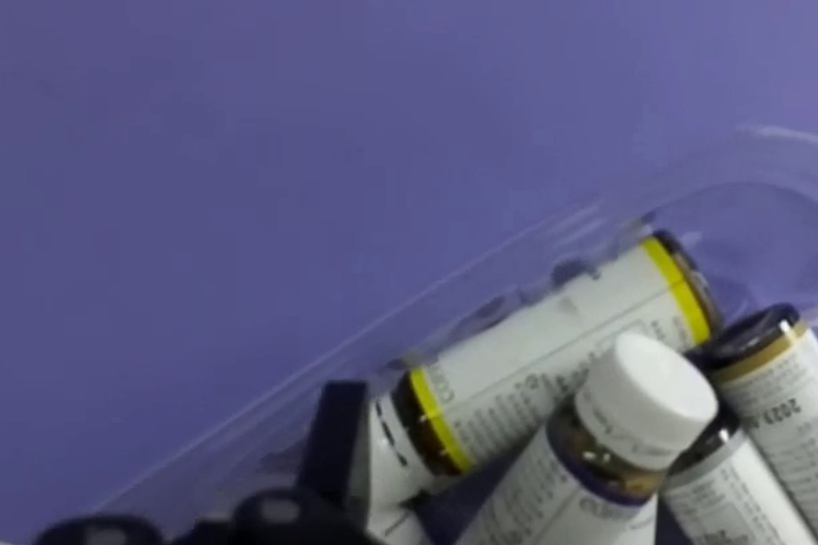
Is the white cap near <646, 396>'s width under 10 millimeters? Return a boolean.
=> False
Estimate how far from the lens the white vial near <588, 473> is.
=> 179 millimeters
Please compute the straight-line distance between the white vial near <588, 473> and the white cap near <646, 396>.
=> 19 millimeters
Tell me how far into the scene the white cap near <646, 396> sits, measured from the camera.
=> 171 millimeters
